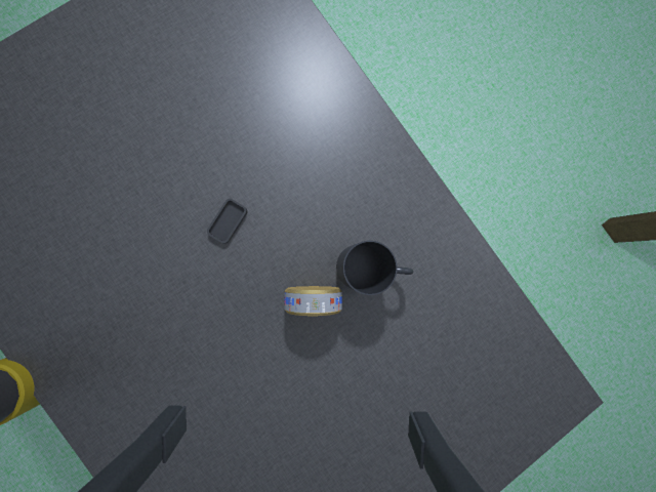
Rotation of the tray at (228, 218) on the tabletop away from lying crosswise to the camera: 59 deg
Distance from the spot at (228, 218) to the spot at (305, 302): 7.6 in
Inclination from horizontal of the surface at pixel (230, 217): 0 deg
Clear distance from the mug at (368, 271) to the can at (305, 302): 0.4 in
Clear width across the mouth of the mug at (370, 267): 2.8 in
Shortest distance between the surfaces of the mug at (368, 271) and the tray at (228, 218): 6.5 in
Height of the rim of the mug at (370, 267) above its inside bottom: 3.4 in
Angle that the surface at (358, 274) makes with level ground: 0 deg
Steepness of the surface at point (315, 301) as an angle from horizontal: 2 deg
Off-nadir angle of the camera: 5 deg
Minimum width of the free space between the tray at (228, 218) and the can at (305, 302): 4.8 in
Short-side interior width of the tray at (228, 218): 1.2 in
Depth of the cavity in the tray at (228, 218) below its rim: 0.3 in
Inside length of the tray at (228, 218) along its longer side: 2.4 in
